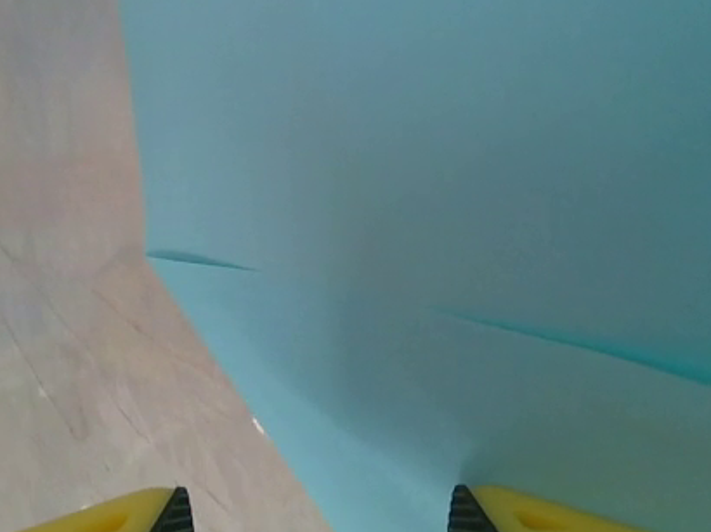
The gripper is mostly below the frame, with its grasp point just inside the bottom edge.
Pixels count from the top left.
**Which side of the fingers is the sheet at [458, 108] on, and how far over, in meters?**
right by 0.016

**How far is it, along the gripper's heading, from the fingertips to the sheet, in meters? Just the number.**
0.014

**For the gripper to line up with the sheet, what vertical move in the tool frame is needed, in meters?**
up by 0.053

